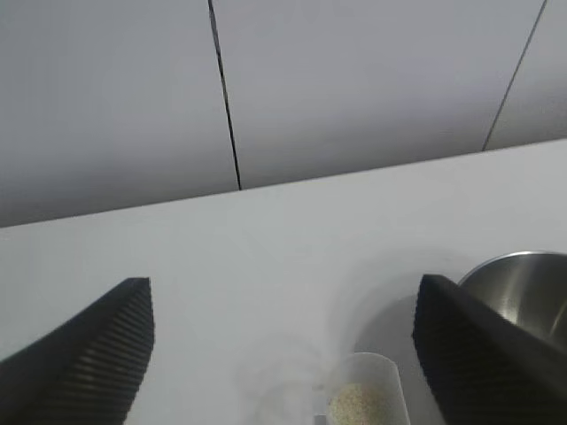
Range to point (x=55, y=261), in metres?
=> Approximately 0.501 metres.
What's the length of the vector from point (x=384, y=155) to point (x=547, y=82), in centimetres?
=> Approximately 23.8 centimetres.
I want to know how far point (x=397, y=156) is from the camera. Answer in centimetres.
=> Approximately 69.9 centimetres.
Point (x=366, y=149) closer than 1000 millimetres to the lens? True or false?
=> True.
